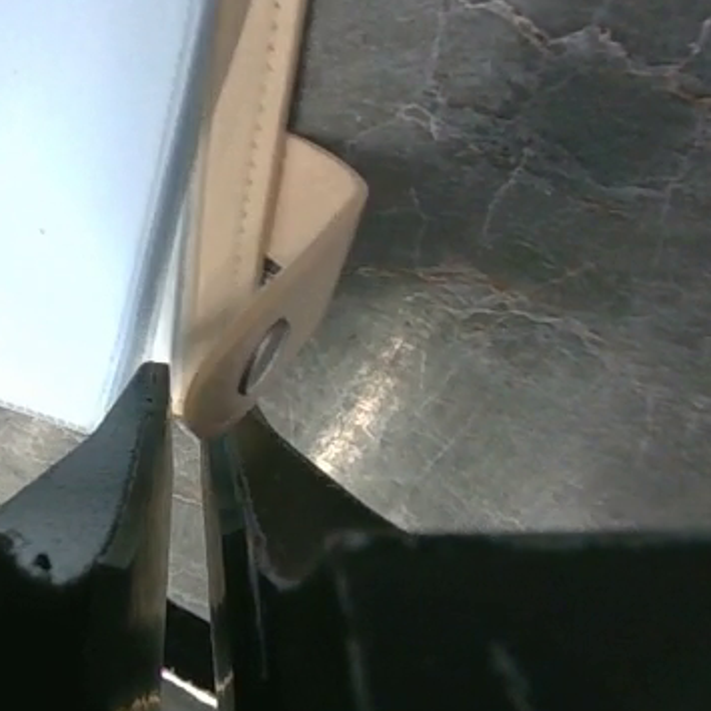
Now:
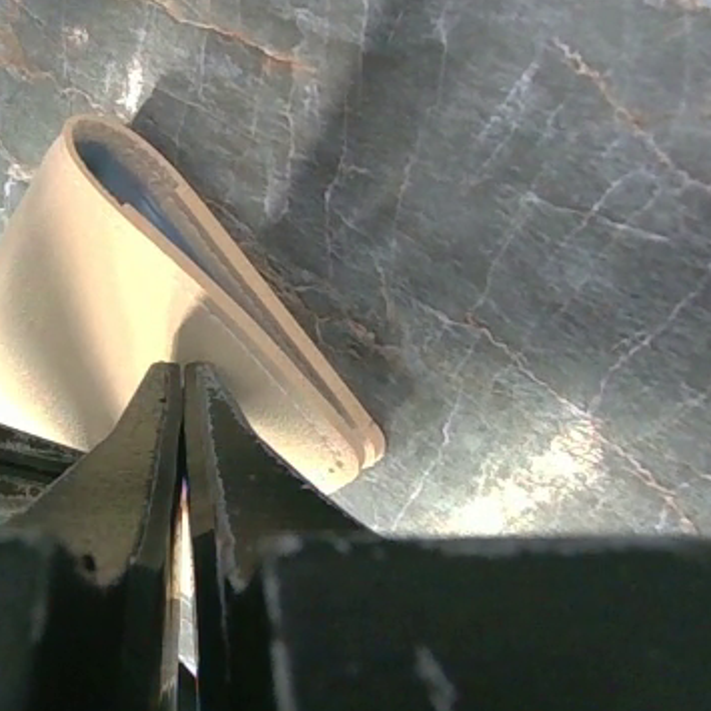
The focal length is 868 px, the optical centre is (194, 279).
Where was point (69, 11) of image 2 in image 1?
out of view
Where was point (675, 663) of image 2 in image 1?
on the gripper
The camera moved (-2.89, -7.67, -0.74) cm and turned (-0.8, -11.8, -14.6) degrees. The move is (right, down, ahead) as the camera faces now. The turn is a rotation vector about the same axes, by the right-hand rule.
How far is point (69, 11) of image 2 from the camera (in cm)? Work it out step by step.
In image 1: out of view, so can't triangulate
Depth ~ 15.2 cm
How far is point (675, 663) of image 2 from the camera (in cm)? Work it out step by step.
In image 1: it moves with the camera, so can't triangulate
Depth ~ 3.0 cm
